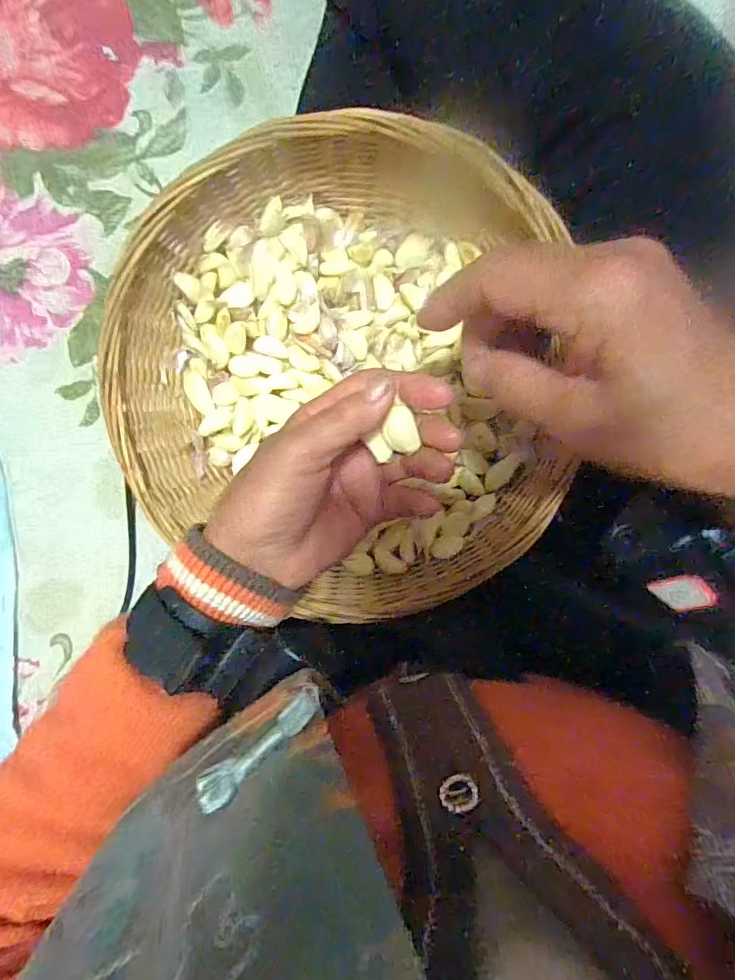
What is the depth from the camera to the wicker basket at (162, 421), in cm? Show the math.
Opposite edges: (343, 108), (340, 623)
Actual size across the line of sight: about 28.2 cm
Apparent size = sqrt((343 - 340)^2 + (623 - 108)^2) = 515 px
Focal length: about 500 px
Distance from the camera = focal length * actual size / apparent size = 500 * 28.2 / 515 = 27.4 cm
